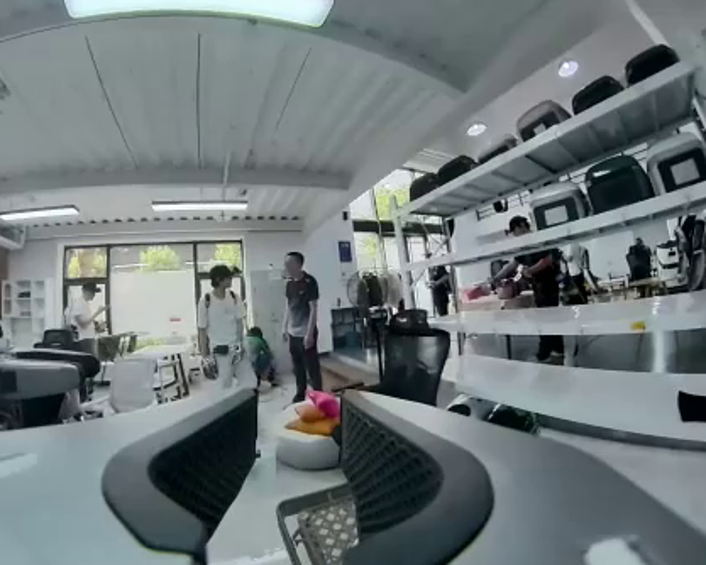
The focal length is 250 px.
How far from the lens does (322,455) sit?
1.630m

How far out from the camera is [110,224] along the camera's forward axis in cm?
305.6

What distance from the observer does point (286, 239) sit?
476.5cm

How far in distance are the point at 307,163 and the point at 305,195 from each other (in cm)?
101.7

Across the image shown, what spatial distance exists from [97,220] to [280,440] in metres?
4.521

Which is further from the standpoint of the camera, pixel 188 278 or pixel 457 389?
pixel 188 278

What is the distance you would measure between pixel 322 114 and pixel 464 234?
21.725 feet

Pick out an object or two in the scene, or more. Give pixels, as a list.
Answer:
- table (329,538)

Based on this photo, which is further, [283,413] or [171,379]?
[171,379]

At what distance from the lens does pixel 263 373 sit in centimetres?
344.1

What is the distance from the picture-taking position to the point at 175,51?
966mm

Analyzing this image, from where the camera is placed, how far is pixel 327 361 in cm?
421.5

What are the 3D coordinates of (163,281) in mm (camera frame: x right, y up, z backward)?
(-3400, -25, -3779)

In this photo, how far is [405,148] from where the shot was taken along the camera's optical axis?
2.367m

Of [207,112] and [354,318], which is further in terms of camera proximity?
[354,318]

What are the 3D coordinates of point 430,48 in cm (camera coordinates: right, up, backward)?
(64.5, 162.6, -141.4)

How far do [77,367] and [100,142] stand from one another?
9.015 ft

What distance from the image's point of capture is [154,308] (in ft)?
11.966
